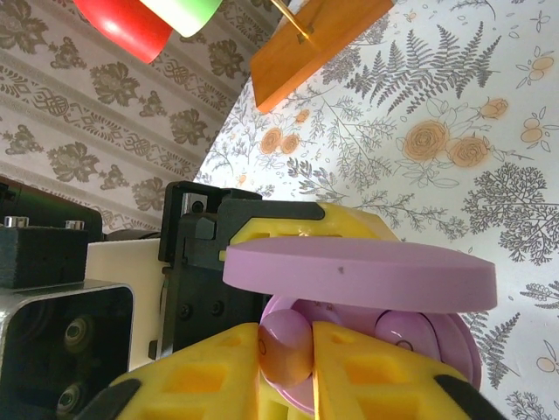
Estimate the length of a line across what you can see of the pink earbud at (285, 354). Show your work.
Real size ≈ 1.9 cm
Edges: (283, 309), (288, 387)
Apparent size = √((288 - 283)² + (387 - 309)²) = 78 px
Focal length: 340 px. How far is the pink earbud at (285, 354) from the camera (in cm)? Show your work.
Distance = focal length · real size / apparent size = 340 · 1.9 / 78 = 8.3 cm
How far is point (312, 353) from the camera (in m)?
0.087
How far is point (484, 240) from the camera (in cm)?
24.6
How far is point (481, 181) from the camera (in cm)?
26.1
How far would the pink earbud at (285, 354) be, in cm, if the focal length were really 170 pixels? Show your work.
Distance = focal length · real size / apparent size = 170 · 1.9 / 78 = 4.1 cm
